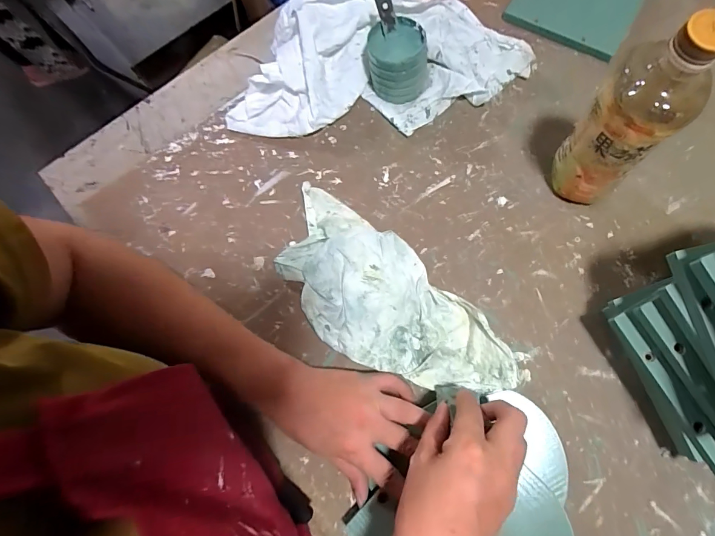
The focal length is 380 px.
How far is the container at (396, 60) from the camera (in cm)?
43.2
